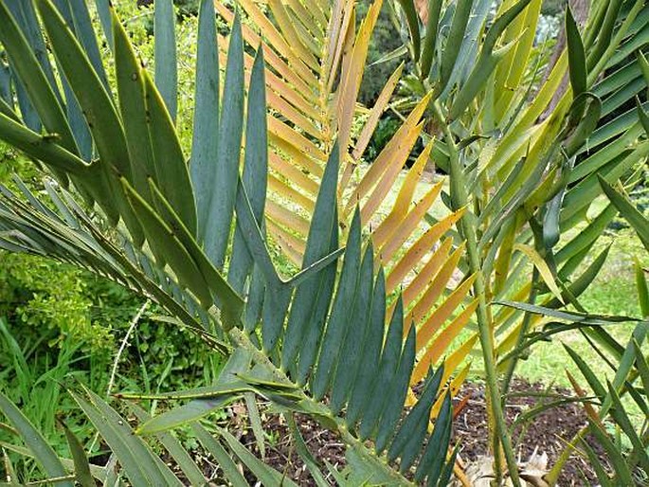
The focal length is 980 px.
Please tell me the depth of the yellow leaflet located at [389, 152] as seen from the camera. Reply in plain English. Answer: Measured from the camera, the yellow leaflet located at [389, 152] is 108.6cm away.
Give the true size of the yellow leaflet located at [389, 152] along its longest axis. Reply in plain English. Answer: In real life, the yellow leaflet located at [389, 152] is about 16.0cm long.
